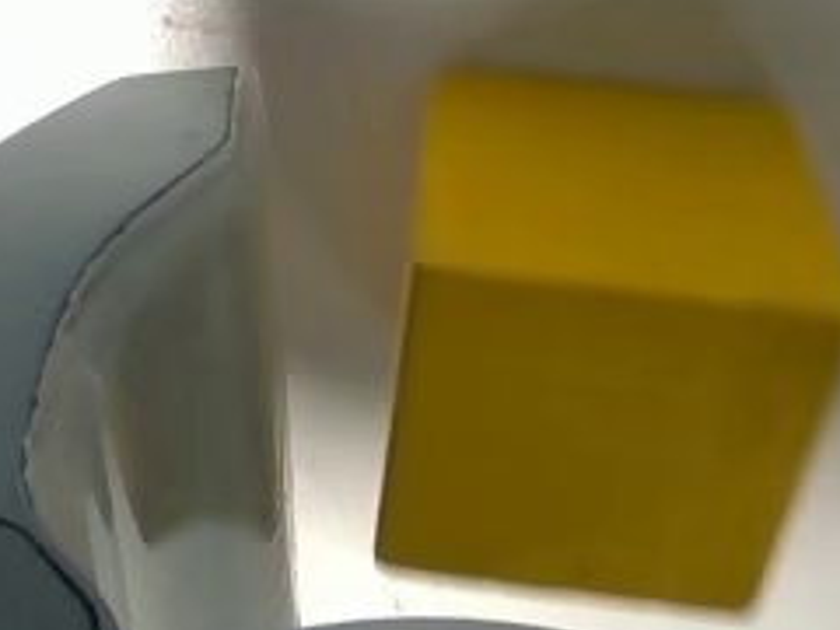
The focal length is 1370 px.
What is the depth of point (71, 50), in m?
0.16
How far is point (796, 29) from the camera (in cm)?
14.9
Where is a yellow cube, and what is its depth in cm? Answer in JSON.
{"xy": [614, 334], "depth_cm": 12.5}
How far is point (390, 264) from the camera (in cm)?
17.3
